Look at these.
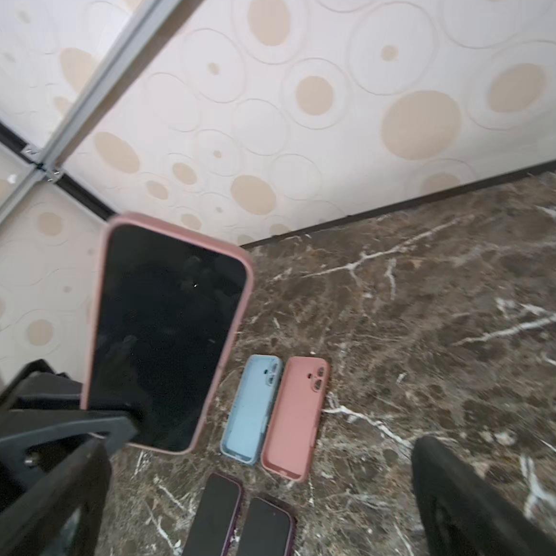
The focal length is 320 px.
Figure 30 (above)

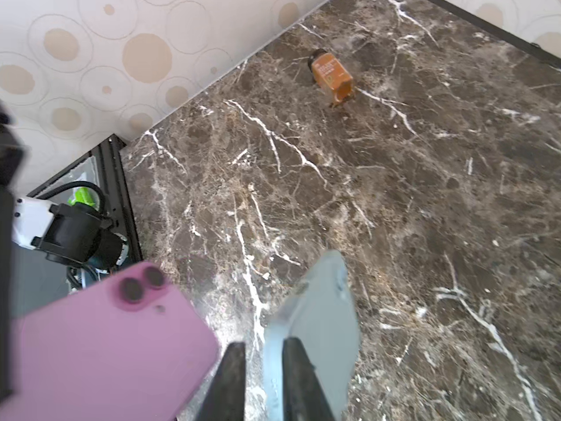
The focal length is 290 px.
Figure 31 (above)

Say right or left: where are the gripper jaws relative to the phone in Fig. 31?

right

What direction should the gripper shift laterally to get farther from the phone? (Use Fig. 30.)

right

